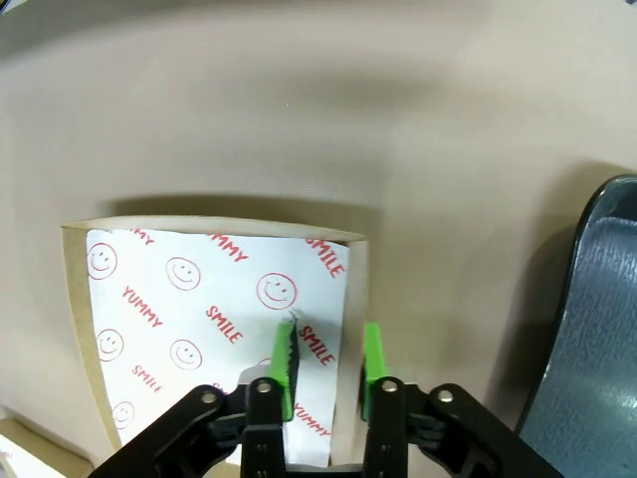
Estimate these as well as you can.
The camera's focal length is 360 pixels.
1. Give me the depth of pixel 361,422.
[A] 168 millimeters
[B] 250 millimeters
[A]
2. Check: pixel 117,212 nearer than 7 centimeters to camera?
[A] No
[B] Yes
[A]
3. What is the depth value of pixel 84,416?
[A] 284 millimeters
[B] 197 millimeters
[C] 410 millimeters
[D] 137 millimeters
[B]
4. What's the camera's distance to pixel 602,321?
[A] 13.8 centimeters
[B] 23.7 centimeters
[A]
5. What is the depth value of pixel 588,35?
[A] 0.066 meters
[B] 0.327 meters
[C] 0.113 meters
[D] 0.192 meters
[C]
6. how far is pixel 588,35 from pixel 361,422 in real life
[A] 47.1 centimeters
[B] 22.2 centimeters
[B]
